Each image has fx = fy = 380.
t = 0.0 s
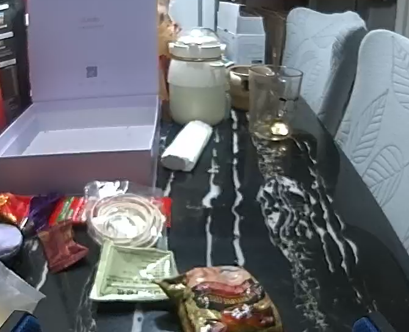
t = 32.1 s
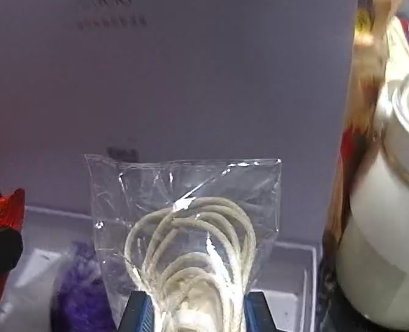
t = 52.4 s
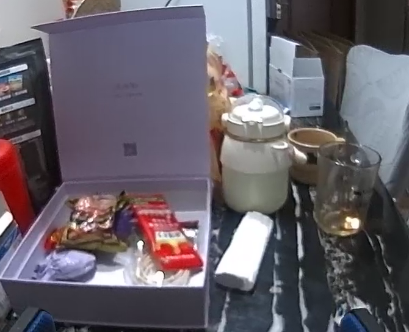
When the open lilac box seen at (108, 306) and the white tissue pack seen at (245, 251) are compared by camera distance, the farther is the white tissue pack.
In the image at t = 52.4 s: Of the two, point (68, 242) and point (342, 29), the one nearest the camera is point (68, 242).
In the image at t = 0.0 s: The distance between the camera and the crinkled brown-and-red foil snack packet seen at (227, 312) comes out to 23.9 centimetres.
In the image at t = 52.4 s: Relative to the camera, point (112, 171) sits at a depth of 52.7 centimetres.
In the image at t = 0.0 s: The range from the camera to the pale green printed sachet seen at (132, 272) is 30.4 centimetres.
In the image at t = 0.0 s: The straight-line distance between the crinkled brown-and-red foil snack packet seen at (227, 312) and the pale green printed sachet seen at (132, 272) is 10.1 centimetres.
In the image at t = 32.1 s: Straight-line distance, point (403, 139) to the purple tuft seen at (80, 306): 18.9 centimetres.
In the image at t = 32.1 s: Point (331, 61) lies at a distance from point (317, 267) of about 10.9 centimetres.
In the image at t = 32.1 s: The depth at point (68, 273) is 20.7 centimetres.
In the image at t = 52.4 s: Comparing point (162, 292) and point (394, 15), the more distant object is point (394, 15).
